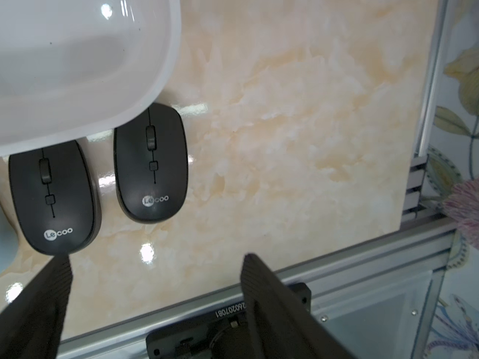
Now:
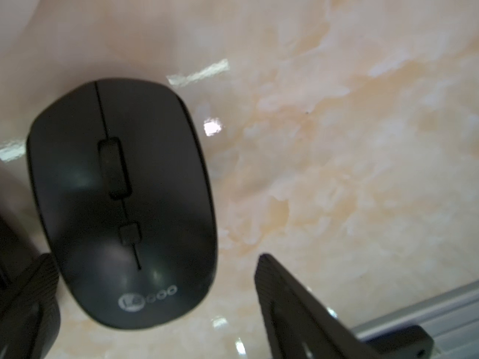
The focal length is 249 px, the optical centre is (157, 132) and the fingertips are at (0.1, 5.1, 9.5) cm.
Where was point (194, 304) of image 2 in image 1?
[173, 213]
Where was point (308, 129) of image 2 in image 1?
[234, 139]
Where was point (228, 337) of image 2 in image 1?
[187, 267]
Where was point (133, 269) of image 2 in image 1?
[152, 183]
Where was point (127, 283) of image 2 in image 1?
[148, 190]
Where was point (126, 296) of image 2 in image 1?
[146, 197]
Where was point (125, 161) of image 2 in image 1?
[155, 135]
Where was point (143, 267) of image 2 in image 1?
[156, 182]
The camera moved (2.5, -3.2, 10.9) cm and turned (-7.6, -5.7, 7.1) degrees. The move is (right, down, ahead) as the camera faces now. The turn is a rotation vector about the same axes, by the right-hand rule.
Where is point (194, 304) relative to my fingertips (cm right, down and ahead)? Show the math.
In image 1: (173, 213)
Lens distortion: small
Corrected for the turn = (173, 213) rotated by (7.6, 5.7, -7.1) degrees = (205, 175)
Shift in y = 175 − 304 = -129 px
Pixels from centre = 175 − 132 = 43 px
Depth = (focal length × move down − pixels from centre × move ahead) ÷ shift = (249 × (-3.2) − 43 × 10.9) ÷ (-129) = (-796.8 − 468.7) ÷ (-129) = -1265.5 ÷ (-129) = 9.8 cm
Right of the camera ≈ 1.5 cm
Down from the camera ≈ 6.4 cm
Offset = (right, down, depth) − fingertips = (1.5, 6.4, 9.8) − (0.1, 5.1, 9.5) = (1.4, 1.3, 0.3) cm
If I closed now, would that point be between the fingertips? maybe
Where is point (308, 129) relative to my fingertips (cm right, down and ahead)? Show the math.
In image 1: (234, 139)
Lens distortion: small
Corrected for the turn = (234, 139) rotated by (7.6, 5.7, -7.1) degrees = (261, 94)
Shift in x = 261 − 308 = -47 px
Pixels from centre = 261 − 157 = 104 px
Depth = (focal length × move right − pixels from centre × move ahead) ÷ shift = (249 × 2.5 − 104 × 10.9) ÷ (-47) = (622.5 − 1133.6) ÷ (-47) = -511.1 ÷ (-47) = 10.9 cm
Right of the camera = (x − centre x) × depth ÷ focal length = (308 − 157) × 10.9 ÷ 249 = 6.6 cm
Down from the camera = (y − centre y) × depth ÷ focal length = (129 − 132) × 10.9 ÷ 249 = -0.1 cm
Offset = (right, down, depth) − fingertips = (6.6, -0.1, 10.9) − (0.1, 5.1, 9.5) = (6.5, -5.2, 1.4) cm
If I closed now, would that point be between the fingertips? no
